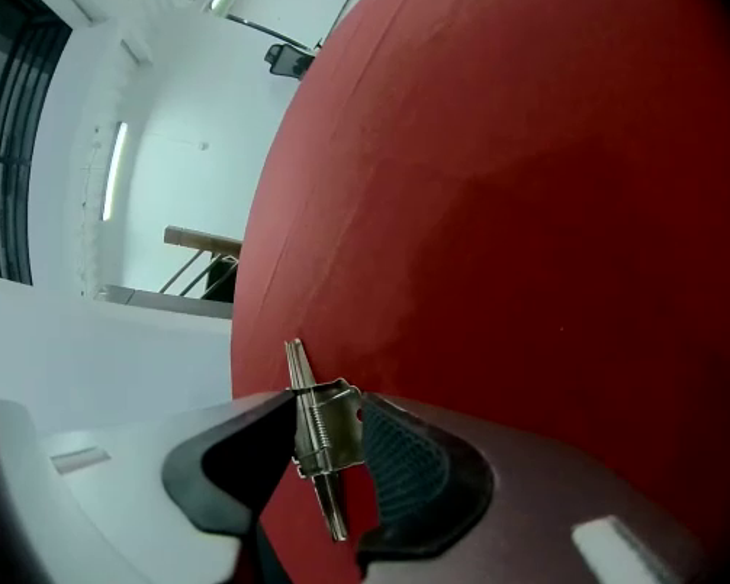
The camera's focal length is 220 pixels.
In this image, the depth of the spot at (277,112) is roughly 2.3 m.
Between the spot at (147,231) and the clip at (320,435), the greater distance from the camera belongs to the spot at (147,231).
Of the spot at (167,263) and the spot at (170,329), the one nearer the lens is the spot at (170,329).
